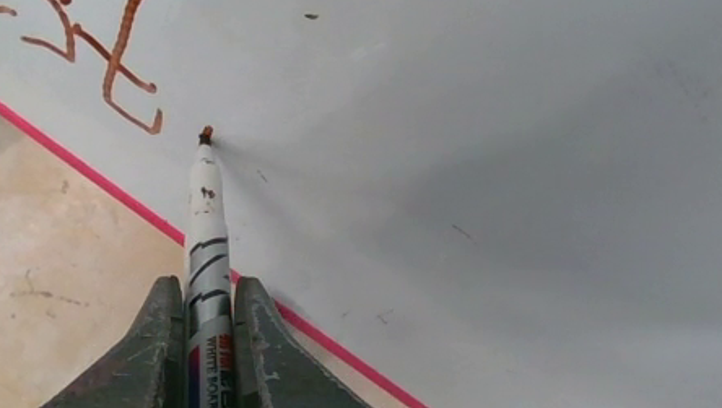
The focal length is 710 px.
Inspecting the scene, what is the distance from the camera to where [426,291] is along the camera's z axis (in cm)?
19.3

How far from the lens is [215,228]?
0.490 feet

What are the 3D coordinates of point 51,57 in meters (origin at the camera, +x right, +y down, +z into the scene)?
(-0.089, -0.042, 0.191)

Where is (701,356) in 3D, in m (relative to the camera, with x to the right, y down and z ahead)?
(0.071, 0.033, 0.165)

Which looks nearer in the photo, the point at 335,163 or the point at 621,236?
the point at 621,236

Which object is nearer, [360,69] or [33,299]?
[360,69]

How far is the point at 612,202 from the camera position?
0.145 m

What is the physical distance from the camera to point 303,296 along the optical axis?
22.4cm

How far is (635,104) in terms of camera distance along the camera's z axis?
0.419 feet

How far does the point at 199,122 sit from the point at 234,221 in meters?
0.038

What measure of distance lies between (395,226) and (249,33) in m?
0.060

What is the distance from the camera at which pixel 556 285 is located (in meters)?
0.169

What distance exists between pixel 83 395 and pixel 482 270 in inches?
4.53

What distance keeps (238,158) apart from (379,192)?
0.041m

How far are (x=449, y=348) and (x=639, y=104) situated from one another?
0.101 metres

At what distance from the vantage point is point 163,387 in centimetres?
8.4

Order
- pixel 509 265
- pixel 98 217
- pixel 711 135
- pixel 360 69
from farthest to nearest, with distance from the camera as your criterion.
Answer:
pixel 98 217 > pixel 509 265 > pixel 360 69 > pixel 711 135

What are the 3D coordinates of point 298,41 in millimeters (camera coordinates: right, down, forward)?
(-14, -35, 149)

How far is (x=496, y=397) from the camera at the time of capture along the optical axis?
0.216m

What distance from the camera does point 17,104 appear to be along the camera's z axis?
0.217 metres

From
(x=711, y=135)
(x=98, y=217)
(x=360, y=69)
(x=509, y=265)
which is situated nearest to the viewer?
(x=711, y=135)

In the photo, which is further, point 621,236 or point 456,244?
point 456,244

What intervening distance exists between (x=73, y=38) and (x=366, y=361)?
136 millimetres
